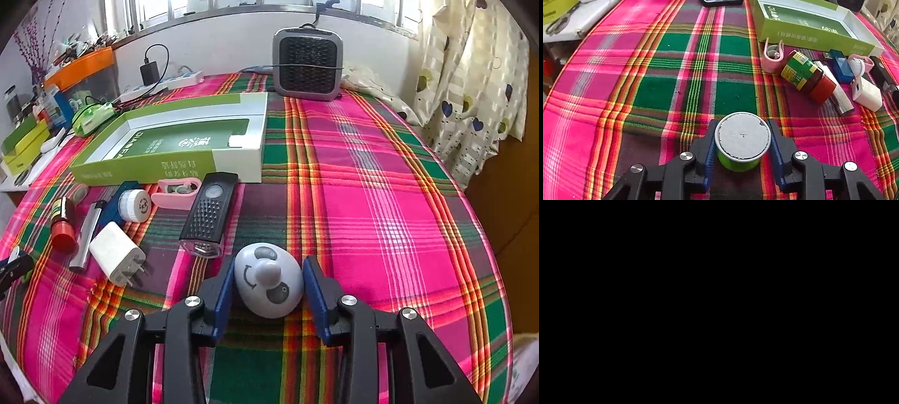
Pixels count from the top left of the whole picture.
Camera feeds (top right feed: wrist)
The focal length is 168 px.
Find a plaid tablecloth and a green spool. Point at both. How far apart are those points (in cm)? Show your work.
Plaid tablecloth: at (638, 73), depth ≈ 15.0 cm
Green spool: at (740, 141), depth ≈ 9.4 cm
Difference in the image plane ≈ 11.5 cm
Depth difference = 15.0 - 9.4 = 5.6 cm
Distance = √(difference in the image plane² + depth difference²) = √(11.5² + 5.6²) = 12.8 cm
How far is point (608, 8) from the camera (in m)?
0.242
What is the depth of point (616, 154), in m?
0.095
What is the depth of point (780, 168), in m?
0.072
